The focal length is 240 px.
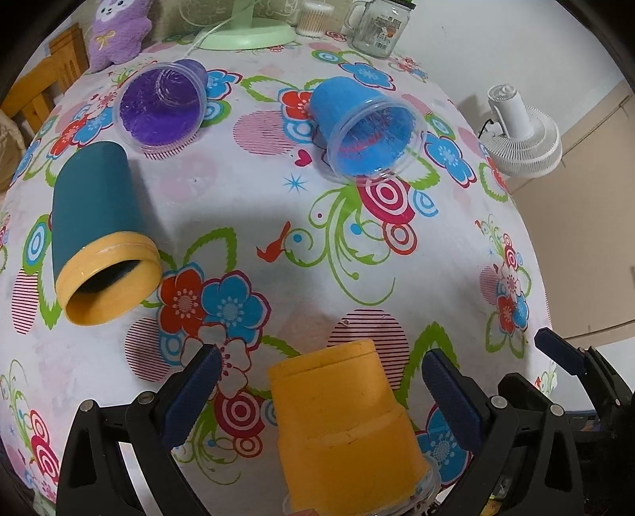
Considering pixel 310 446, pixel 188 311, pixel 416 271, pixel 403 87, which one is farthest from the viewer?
pixel 403 87

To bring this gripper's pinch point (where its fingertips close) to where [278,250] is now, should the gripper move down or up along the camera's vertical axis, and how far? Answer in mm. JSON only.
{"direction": "up", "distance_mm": 51}

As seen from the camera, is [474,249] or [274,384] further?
[474,249]

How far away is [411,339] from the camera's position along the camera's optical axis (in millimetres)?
154

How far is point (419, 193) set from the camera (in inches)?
7.64

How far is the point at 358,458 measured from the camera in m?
0.070

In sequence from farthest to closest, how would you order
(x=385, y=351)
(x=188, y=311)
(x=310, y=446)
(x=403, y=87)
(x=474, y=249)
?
(x=403, y=87) > (x=474, y=249) > (x=385, y=351) > (x=188, y=311) > (x=310, y=446)

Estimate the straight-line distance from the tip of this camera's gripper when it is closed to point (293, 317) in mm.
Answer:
21

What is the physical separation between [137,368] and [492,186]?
39.6cm

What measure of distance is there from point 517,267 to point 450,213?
114mm

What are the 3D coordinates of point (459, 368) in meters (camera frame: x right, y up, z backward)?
(0.107, -0.070, -0.156)

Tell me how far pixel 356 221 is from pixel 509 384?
0.145m

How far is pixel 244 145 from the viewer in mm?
167

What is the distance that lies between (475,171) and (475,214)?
8.1cm

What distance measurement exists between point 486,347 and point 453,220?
11.8 cm

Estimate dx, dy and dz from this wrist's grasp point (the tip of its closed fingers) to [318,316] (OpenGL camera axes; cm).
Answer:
(-0.1, 1.1, -1.3)

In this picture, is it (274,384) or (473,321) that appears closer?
(274,384)

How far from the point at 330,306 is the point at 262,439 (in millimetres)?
91

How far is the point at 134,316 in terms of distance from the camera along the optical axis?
0.380 feet

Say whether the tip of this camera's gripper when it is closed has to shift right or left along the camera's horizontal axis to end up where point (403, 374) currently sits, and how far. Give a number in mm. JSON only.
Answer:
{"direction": "right", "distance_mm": 55}

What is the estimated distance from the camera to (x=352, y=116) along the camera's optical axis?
0.120 metres

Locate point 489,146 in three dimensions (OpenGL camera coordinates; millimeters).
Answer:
(489, 377, -503)

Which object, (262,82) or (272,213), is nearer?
(272,213)

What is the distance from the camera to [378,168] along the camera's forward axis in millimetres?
185

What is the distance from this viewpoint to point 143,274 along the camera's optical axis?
0.116 meters

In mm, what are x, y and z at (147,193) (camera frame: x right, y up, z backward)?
(-126, 61, -138)

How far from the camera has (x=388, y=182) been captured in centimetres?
18.9
